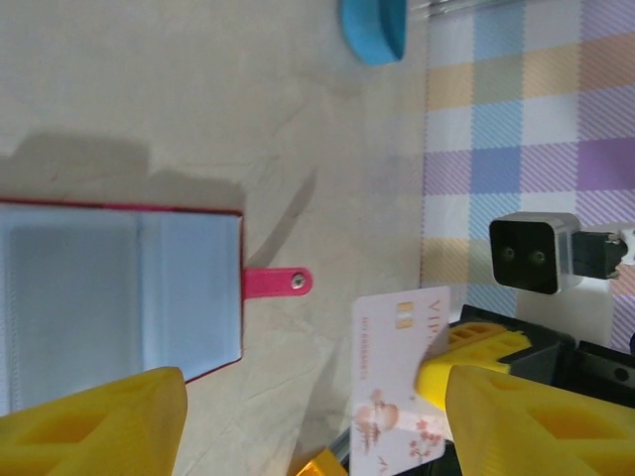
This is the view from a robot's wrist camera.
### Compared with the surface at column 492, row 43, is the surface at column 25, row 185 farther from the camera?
No

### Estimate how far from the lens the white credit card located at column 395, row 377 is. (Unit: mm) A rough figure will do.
172

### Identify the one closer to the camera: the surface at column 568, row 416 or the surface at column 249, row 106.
surface at column 568, row 416

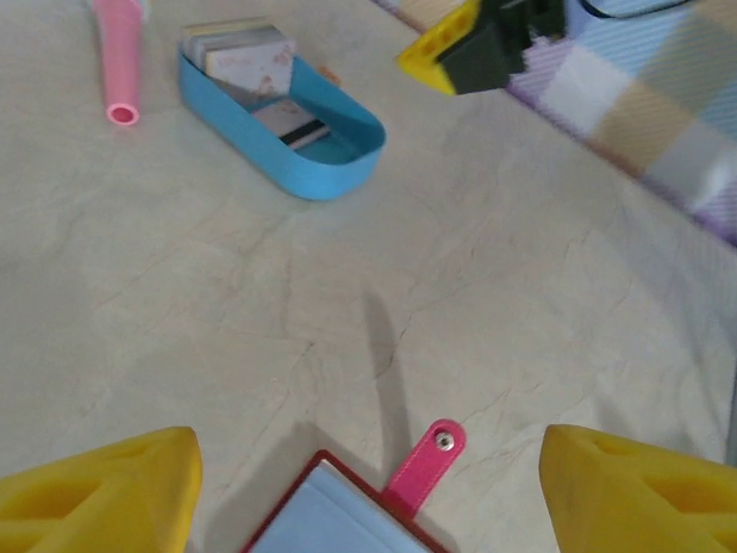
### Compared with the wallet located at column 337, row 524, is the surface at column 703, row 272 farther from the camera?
Yes

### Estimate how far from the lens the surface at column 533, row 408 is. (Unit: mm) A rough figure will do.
326

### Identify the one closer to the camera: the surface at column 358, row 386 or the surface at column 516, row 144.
surface at column 358, row 386

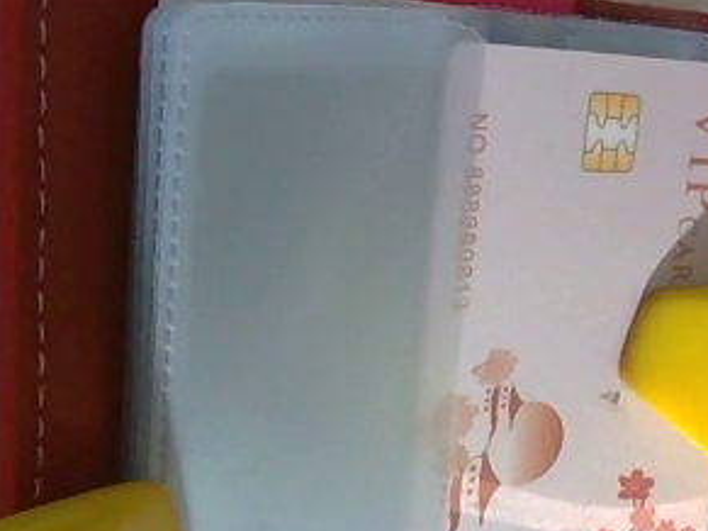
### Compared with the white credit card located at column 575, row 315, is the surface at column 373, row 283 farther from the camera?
No

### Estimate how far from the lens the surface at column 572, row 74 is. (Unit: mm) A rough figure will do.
123

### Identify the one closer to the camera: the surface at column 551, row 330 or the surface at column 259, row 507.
surface at column 259, row 507

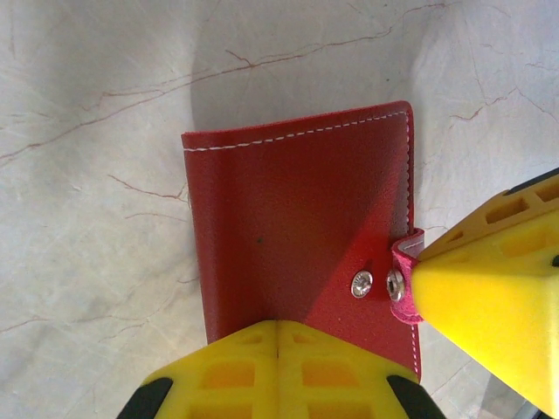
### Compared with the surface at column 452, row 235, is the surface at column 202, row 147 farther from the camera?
No

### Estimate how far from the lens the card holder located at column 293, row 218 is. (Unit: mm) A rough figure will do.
85

